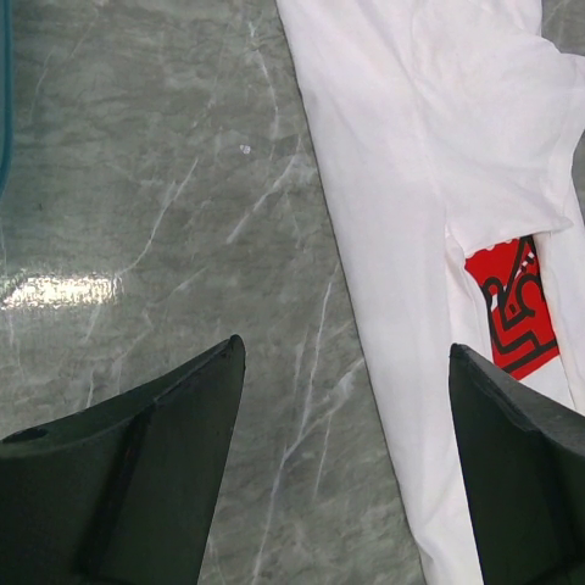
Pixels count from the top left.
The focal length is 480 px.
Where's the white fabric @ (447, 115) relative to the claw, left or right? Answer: Right
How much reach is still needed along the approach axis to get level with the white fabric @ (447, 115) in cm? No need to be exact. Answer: 30 centimeters
